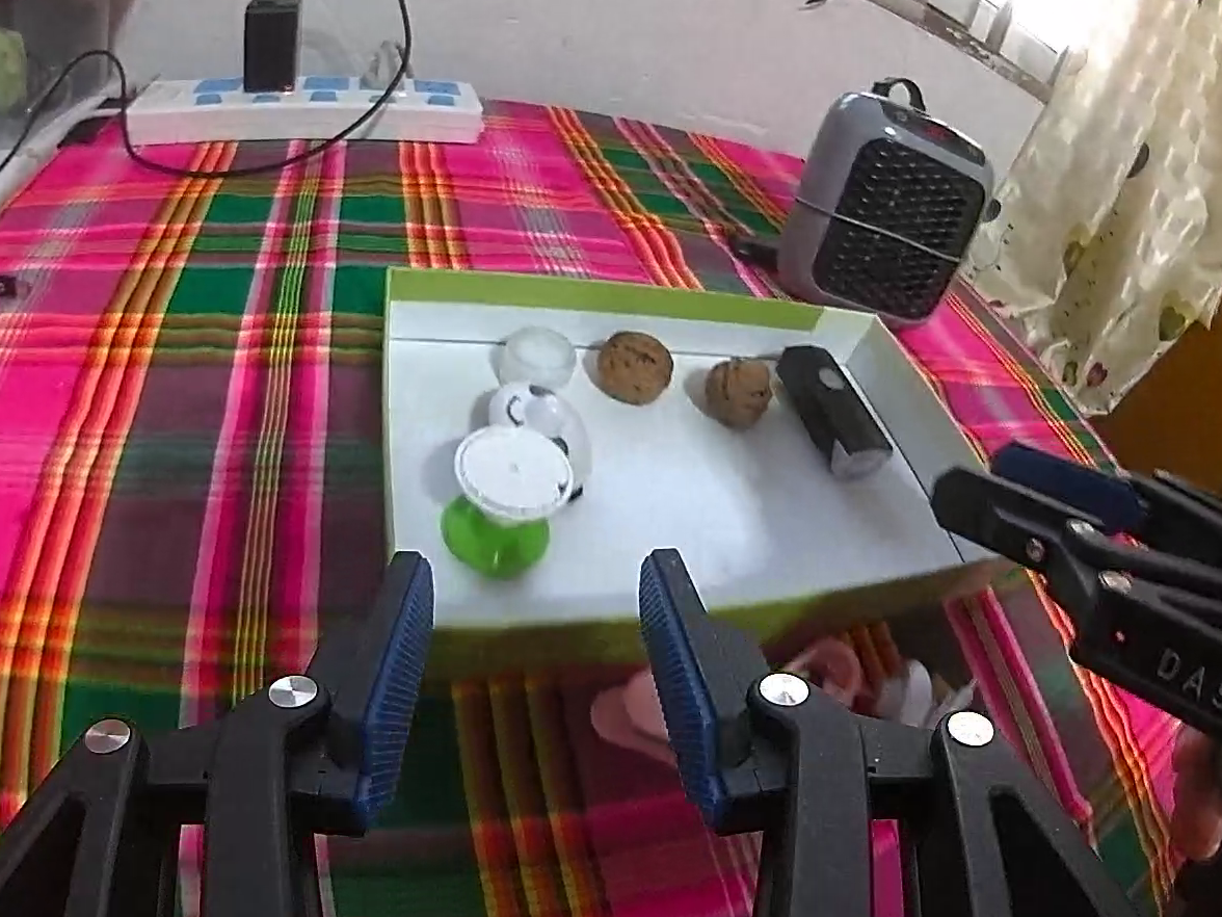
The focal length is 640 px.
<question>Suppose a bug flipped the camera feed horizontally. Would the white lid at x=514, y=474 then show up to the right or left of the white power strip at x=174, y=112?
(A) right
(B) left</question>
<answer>(B) left</answer>
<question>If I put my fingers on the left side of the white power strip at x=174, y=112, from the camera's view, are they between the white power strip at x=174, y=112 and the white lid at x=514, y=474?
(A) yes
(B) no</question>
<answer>(B) no</answer>
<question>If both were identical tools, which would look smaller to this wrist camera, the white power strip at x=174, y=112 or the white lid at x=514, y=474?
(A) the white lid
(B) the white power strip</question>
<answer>(B) the white power strip</answer>
